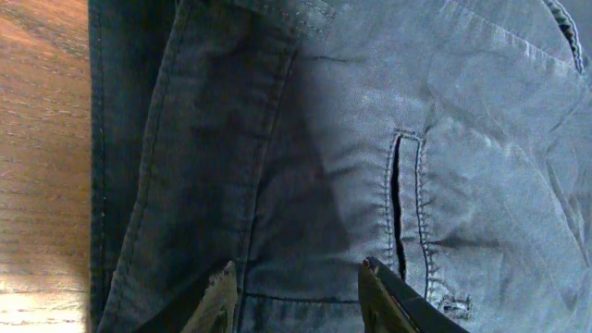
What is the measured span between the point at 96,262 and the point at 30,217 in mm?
24

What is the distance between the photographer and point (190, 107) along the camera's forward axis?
0.114m

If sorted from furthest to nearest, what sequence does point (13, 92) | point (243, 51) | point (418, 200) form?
point (418, 200), point (243, 51), point (13, 92)

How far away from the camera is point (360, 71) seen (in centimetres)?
14.9

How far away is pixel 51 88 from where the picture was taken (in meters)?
0.095

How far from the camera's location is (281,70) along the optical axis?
0.430 ft

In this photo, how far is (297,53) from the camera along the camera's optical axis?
13.4 centimetres

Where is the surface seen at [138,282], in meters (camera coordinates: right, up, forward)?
(-0.055, -0.040, 0.103)

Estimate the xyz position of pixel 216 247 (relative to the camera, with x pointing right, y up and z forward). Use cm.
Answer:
(-3.2, -3.1, 11.7)

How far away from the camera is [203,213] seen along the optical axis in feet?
0.379

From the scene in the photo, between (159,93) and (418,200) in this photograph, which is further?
(418,200)

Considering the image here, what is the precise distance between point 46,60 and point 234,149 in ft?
0.217

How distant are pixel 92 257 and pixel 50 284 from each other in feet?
0.046

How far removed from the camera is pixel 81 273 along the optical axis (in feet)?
0.329

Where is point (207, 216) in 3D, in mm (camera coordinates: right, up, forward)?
(-35, -19, 116)

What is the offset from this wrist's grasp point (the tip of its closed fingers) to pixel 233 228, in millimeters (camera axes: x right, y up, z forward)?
(-25, 9, 25)

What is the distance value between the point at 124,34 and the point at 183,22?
2.1 centimetres

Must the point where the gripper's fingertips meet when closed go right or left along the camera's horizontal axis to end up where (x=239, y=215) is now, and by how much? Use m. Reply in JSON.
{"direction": "left", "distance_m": 0.023}

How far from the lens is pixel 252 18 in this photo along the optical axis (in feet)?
0.406

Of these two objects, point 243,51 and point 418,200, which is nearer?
point 243,51

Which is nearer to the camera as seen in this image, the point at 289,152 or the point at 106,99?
the point at 106,99

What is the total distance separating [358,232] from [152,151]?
9.5 cm

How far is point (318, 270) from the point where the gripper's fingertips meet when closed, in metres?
0.041

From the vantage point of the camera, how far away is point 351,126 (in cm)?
14.5

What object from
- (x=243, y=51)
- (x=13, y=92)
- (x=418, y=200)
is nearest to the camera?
(x=13, y=92)

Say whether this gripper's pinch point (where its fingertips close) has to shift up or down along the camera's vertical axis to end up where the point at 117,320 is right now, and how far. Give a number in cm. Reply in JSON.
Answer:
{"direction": "down", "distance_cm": 1.8}

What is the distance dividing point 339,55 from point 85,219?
12.3 centimetres
